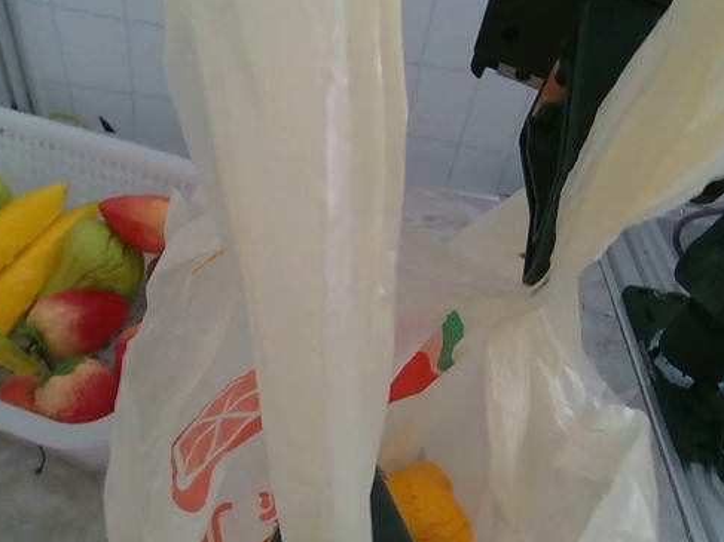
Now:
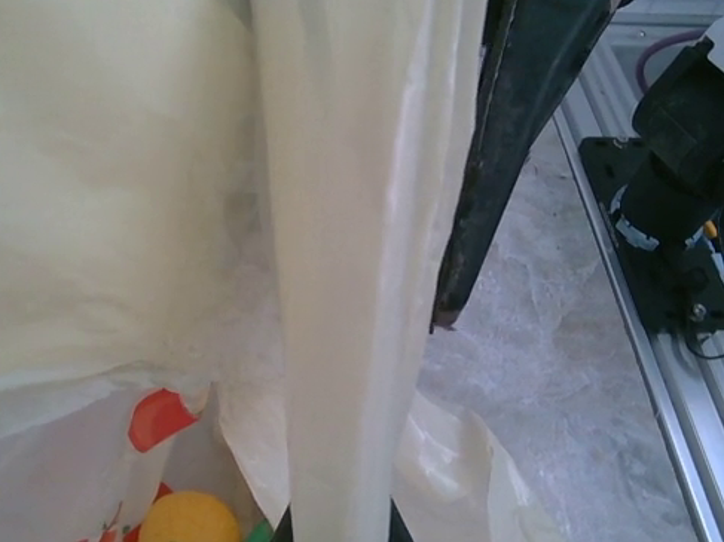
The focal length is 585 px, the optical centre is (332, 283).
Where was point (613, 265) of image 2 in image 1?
[650, 395]
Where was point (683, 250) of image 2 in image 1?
[716, 392]
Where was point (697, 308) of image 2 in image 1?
out of view
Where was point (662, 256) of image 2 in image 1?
[696, 393]
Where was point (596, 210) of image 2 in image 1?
[636, 346]
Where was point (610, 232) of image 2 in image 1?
[648, 367]
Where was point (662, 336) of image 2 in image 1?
[695, 464]
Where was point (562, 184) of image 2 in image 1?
[606, 321]
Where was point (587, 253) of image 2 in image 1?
[627, 381]
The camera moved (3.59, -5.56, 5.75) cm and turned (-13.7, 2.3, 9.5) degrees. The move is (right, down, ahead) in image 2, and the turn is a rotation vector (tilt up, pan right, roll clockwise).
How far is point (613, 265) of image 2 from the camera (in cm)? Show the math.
In image 1: (650, 395)
Lens distortion: small
With the camera's turn undone = (650, 395) rotated by (13.7, -2.3, -9.5) degrees = (621, 203)
Disparity in y = 203 − 265 = -62 px
Pixels from centre = 203 − 283 = -80 px
Depth = (focal length × move down − pixels from centre × move ahead) ÷ disparity = (585 × (-5.56) − (-80) × 5.75) ÷ (-62) = (-3252.6 − (-460)) ÷ (-62) = -2792.6 ÷ (-62) = 45.0 cm
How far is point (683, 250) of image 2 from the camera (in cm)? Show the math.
In image 1: (716, 392)
Lens distortion: small
With the camera's turn undone = (716, 392) rotated by (13.7, -2.3, -9.5) degrees = (683, 190)
Disparity in y = 190 − 250 = -60 px
Pixels from centre = 190 − 283 = -93 px
Depth = (focal length × move down − pixels from centre × move ahead) ÷ disparity = (585 × (-5.56) − (-93) × 5.75) ÷ (-60) = (-3252.6 − (-534.75)) ÷ (-60) = -2717.85 ÷ (-60) = 45.3 cm
